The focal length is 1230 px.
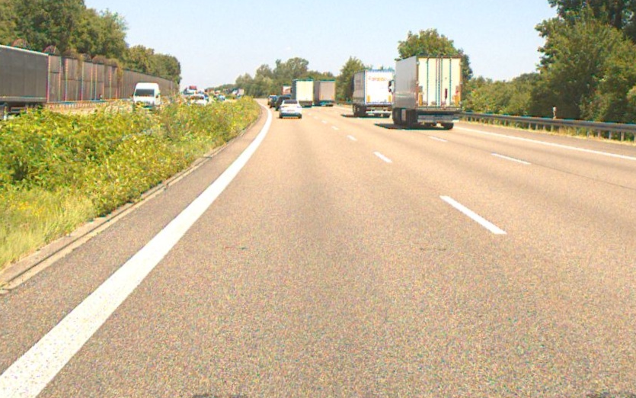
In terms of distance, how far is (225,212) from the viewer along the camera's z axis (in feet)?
58.0

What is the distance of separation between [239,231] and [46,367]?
776 cm

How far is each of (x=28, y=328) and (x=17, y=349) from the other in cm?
73

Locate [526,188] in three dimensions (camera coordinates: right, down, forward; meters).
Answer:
(3.91, -0.18, 22.96)

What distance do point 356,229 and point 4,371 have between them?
8.44 metres

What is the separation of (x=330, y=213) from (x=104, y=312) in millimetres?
8610

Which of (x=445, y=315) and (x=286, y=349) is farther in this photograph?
(x=445, y=315)

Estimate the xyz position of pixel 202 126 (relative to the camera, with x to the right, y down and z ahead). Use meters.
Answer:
(-4.30, -2.60, 46.20)

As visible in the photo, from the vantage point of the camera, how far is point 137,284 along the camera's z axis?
1059 centimetres

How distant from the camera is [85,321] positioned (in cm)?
885

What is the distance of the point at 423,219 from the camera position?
54.3 ft

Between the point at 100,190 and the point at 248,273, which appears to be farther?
the point at 100,190

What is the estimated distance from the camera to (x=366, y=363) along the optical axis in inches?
295

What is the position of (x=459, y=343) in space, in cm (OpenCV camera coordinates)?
(95, 91, 827)

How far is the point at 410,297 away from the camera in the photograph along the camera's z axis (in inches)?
395

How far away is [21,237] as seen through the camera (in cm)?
1238

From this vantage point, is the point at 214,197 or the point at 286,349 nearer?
the point at 286,349

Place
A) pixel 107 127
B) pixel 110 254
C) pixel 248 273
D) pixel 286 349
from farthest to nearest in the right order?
pixel 107 127 > pixel 110 254 > pixel 248 273 > pixel 286 349

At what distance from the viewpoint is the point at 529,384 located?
6.99m

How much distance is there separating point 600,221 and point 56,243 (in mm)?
7234

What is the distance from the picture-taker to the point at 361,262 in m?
12.1

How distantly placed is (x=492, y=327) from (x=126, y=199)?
10.6 m

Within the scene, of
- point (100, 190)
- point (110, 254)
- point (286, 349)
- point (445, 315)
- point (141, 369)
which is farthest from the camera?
point (100, 190)
